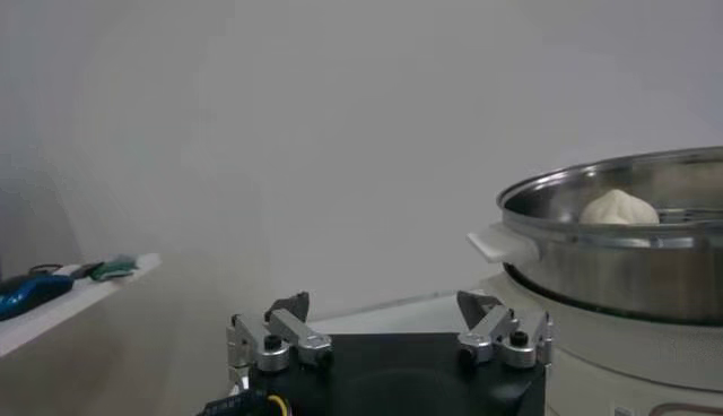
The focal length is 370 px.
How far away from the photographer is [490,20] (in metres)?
0.603

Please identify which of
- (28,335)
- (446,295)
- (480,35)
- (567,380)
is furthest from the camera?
(446,295)

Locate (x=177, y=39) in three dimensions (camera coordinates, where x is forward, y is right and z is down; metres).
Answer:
(0.604, -0.308, -0.283)

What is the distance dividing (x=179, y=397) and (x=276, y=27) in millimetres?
737

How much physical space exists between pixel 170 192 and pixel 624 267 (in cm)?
67.1

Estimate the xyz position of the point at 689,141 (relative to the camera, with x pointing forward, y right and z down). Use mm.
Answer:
(635, 561, -120)

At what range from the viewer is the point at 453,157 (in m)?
0.652

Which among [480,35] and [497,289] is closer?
[497,289]

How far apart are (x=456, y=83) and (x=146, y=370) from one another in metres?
0.811

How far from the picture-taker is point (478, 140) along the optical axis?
645mm

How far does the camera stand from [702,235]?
0.771 ft

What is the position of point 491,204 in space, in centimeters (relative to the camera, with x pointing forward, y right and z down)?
(67.2, 23.0, -1.4)

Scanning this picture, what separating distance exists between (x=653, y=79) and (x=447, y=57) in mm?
350

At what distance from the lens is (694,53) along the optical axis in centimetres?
60.7

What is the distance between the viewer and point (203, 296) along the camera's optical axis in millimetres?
708

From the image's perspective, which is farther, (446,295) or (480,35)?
(446,295)

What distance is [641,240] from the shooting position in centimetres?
25.3

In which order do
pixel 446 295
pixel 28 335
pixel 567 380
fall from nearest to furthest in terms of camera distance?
pixel 567 380 < pixel 28 335 < pixel 446 295

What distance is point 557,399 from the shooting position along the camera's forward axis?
34.6cm

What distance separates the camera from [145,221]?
2.209 ft

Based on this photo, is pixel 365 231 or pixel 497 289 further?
pixel 365 231

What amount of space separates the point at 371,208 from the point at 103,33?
0.529 meters

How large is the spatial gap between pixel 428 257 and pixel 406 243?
5.0cm
